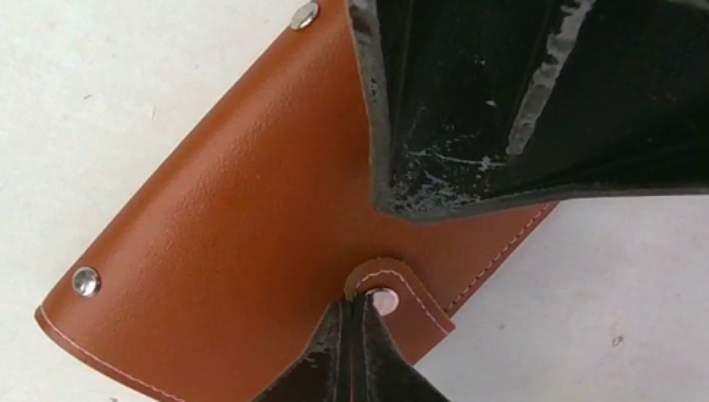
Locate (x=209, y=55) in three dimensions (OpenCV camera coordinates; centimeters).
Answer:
(-3.1, -3.0, 13.3)

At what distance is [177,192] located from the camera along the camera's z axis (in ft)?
0.43

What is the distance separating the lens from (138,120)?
135mm

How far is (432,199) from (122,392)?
4.00 inches

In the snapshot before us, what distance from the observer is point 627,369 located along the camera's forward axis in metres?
0.21

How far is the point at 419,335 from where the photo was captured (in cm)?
15.4

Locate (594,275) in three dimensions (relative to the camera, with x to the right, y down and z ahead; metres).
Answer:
(0.074, 0.023, 0.188)

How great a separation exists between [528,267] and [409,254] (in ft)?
0.16

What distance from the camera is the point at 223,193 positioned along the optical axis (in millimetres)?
132

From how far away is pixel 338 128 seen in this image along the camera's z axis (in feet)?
0.44

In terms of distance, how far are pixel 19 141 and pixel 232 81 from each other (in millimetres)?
46

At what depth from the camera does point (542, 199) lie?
0.10 meters

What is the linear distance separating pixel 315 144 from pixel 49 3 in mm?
58

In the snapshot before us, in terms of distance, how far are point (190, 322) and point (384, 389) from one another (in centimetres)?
6.6

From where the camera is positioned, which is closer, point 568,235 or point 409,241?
point 409,241

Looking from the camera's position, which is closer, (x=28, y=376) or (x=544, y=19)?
(x=544, y=19)

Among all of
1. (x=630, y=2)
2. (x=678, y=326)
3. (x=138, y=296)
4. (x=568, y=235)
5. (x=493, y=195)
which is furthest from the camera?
(x=678, y=326)

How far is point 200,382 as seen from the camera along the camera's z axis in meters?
0.14

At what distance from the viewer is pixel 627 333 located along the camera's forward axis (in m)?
0.20

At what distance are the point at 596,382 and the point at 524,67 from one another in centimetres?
16.2

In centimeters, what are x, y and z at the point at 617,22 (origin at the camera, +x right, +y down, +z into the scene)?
(3.1, -2.1, 7.4)

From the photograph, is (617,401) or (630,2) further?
(617,401)

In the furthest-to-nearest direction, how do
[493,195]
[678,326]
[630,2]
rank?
[678,326] > [493,195] > [630,2]
